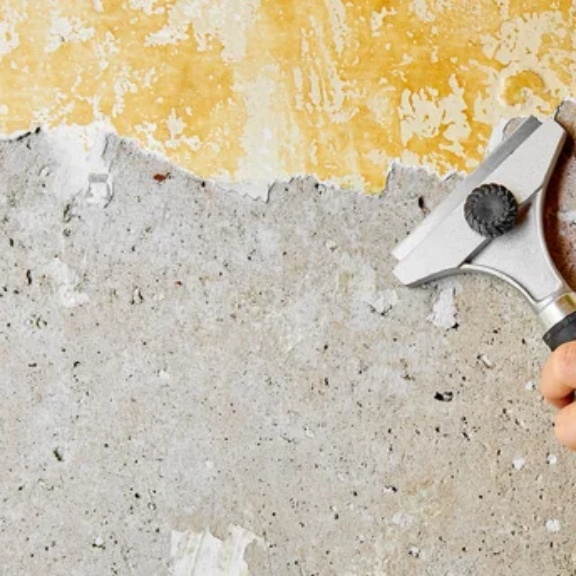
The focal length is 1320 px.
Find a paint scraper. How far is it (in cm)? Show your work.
Position in the image: (504, 231)
Opposite edges: (481, 163), (551, 349)
Span in pixels = √((551 - 481)² + (349 - 163)²) = 199 px
True span ≈ 9.1 cm
Distance = focal length × true span / span in pixels = 1320 × 9.1 / 199 = 60.4 cm
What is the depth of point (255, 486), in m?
0.635
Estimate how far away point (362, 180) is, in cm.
62.8
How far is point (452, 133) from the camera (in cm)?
62.6
